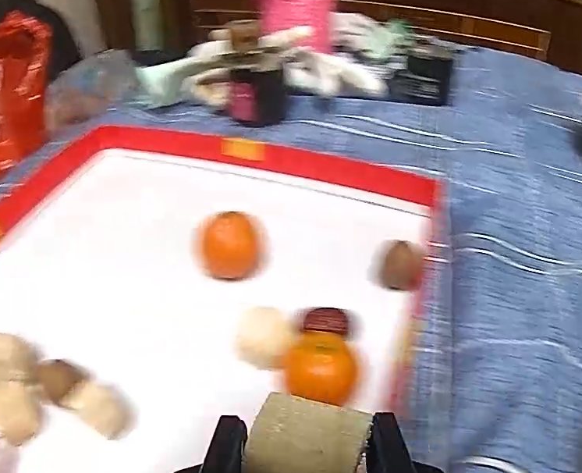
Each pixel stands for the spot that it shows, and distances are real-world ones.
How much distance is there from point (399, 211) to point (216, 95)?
211 mm

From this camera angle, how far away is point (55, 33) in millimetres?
1214

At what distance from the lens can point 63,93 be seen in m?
0.981

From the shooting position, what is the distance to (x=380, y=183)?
0.998 feet

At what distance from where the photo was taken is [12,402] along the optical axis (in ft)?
0.566

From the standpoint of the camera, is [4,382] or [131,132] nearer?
[4,382]

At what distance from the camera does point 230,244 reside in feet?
0.770

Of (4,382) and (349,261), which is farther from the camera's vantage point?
(349,261)

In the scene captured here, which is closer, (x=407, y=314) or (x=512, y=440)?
(x=512, y=440)

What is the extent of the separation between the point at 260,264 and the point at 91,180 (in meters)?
0.164

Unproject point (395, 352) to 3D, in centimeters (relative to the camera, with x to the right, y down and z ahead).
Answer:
(4.9, 5.3, 21.5)

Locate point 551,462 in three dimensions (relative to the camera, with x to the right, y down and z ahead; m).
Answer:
(0.111, 0.093, 0.166)

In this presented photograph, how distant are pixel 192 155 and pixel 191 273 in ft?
0.385

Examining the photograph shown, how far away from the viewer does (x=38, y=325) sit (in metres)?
0.227

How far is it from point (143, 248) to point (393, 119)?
0.795ft

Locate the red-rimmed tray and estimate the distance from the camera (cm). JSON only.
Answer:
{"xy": [251, 152], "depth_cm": 32.6}

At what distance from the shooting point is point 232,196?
31.6 cm

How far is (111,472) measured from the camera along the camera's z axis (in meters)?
0.166
